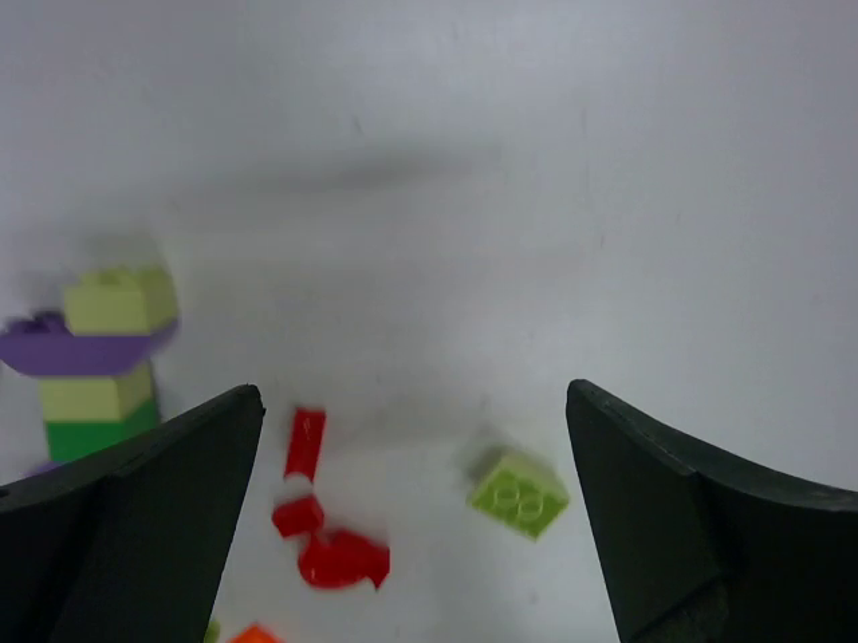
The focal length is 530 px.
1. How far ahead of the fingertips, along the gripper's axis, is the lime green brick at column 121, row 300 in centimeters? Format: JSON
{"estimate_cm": 6.0}
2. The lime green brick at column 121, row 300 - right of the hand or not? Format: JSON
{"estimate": false}
